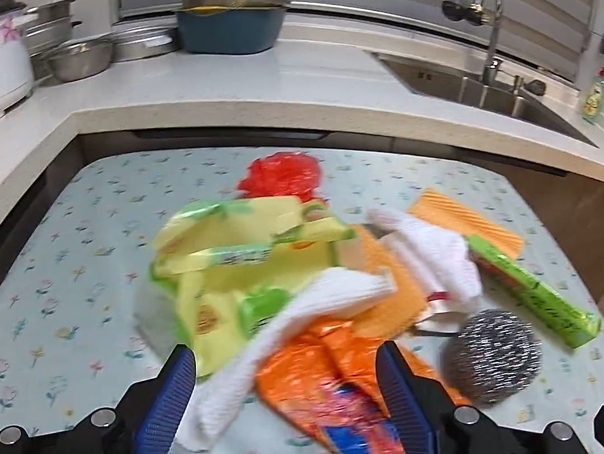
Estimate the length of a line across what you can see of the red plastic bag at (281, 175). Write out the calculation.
Real span ≈ 7.6 cm
Edges: (247, 173), (320, 178)
Span in the image = √((320 − 247)² + (178 − 173)²) = 73 px
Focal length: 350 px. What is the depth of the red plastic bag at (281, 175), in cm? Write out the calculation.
Distance from the camera = focal length × real span / span in the image = 350 × 7.6 / 73 = 36.4 cm
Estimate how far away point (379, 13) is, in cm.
83.2
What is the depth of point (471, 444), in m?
0.060
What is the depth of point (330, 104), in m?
0.453
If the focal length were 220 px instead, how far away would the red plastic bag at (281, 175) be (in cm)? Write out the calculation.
Distance from the camera = focal length × real span / span in the image = 220 × 7.6 / 73 = 22.9 cm
